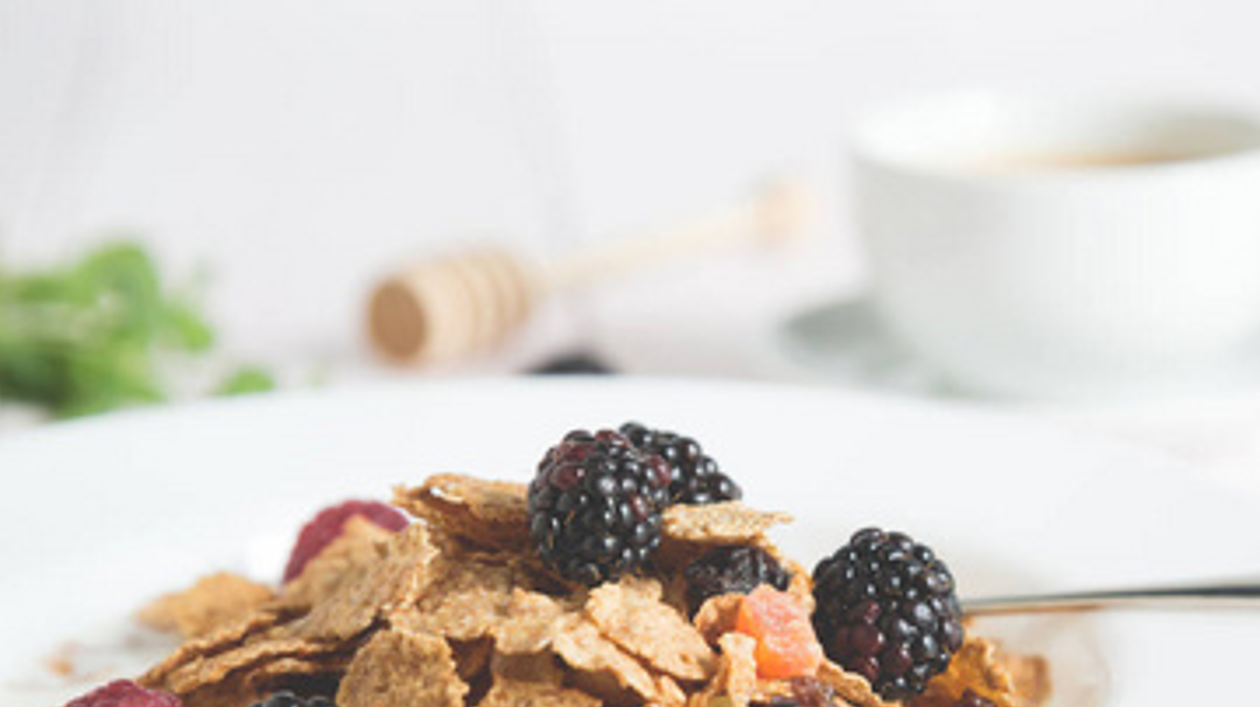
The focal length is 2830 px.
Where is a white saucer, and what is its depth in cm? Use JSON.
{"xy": [1104, 404], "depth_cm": 62.4}
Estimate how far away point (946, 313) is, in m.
0.632
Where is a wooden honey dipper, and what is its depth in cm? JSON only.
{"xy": [523, 285], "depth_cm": 70.7}
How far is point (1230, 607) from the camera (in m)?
0.458
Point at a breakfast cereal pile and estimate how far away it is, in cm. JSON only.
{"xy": [582, 670], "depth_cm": 43.7}
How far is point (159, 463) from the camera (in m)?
0.527
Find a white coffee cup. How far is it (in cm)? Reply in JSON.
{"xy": [1097, 236], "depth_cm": 61.2}
